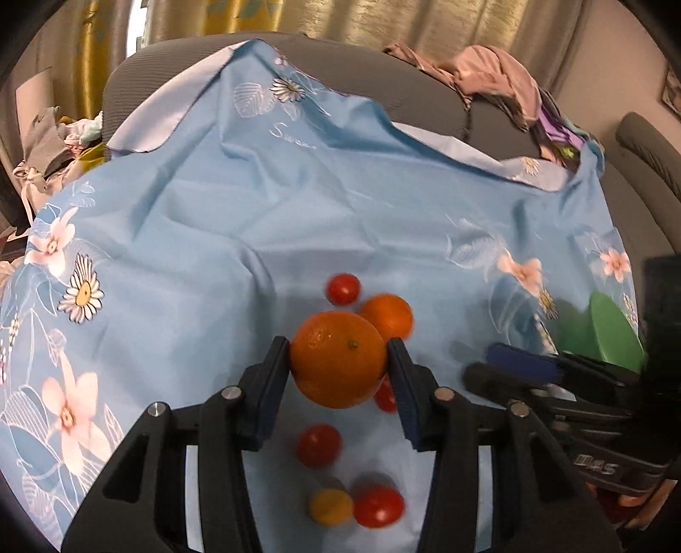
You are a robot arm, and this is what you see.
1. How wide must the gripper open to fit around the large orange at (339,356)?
4.1 cm
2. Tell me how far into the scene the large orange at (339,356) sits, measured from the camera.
9.8 cm
